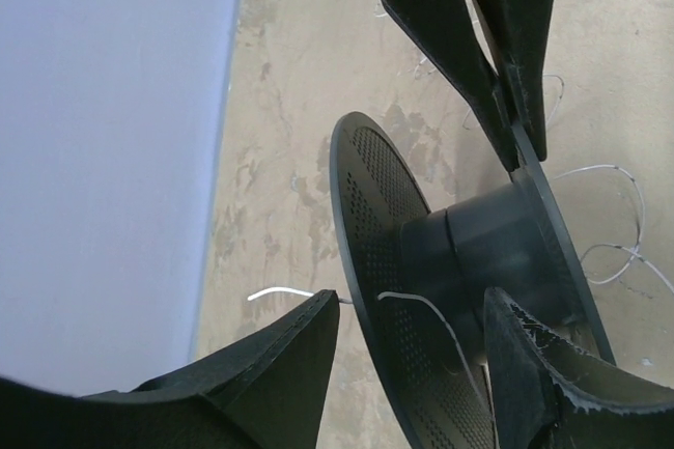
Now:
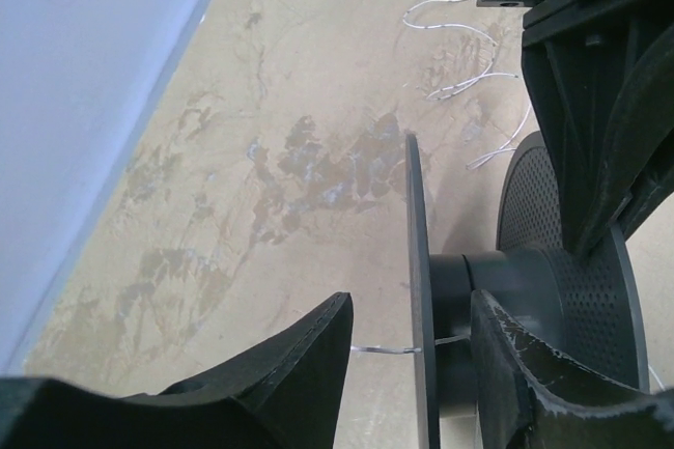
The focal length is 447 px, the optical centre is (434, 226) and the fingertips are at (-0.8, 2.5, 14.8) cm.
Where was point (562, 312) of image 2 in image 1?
[542, 234]
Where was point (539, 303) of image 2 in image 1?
[519, 234]
